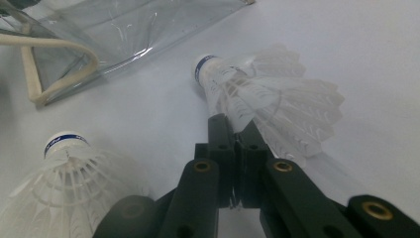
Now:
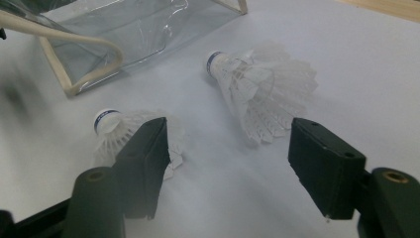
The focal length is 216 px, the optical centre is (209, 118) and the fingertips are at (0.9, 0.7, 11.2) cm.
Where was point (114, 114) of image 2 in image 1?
[68, 142]
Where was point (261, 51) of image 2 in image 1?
[266, 58]
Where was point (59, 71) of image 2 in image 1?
[31, 76]
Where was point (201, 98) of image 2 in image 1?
[186, 115]
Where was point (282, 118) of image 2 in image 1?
[286, 152]
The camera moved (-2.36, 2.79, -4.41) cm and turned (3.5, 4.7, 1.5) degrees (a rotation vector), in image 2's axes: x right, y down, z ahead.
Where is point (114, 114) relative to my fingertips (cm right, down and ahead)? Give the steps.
In image 1: (68, 142)
Lens distortion: small
With the camera's turn undone = (68, 142) rotated by (-3.5, -4.7, -1.5) degrees = (41, 162)
Shift in x = 41 − 114 = -73 px
Pixels from centre = 41 − 209 = -168 px
Depth = (focal length × move right − pixels from centre × move ahead) / shift = (216 × (-2.36) − (-168) × (-4.41)) / (-73) = (-509.76 − 740.88) / (-73) = -1250.64 / (-73) = 17.1 cm
Right of the camera = (x − centre x) × depth / focal length = (114 − 209) × 17.1 / 216 = -7.5 cm
Down from the camera = (y − centre y) × depth / focal length = (114 − 118) × 17.1 / 216 = -0.3 cm
Offset = (right, down, depth) − fingertips = (-7.5, -0.3, 17.1) − (0.9, 0.7, 11.2) = (-8.4, -1.0, 5.9) cm
Is that point where the fingertips would close? no
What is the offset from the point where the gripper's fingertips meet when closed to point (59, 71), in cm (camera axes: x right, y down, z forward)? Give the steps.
In image 1: (31, 76)
Lens distortion: small
With the camera's turn undone = (31, 76) rotated by (-3.5, -4.7, -1.5) degrees = (0, 92)
Shift in x = 0 − 59 = -59 px
Pixels from centre = 0 − 209 = -209 px
Depth = (focal length × move right − pixels from centre × move ahead) / shift = (216 × (-2.36) − (-209) × (-4.41)) / (-59) = (-509.76 − 921.69) / (-59) = -1431.45 / (-59) = 24.3 cm
Right of the camera ≈ -17.1 cm
Down from the camera ≈ -5.3 cm
Offset = (right, down, depth) − fingertips = (-17.1, -5.3, 24.3) − (0.9, 0.7, 11.2) = (-18.0, -6.0, 13.1) cm
Is that point where the fingertips would close? no
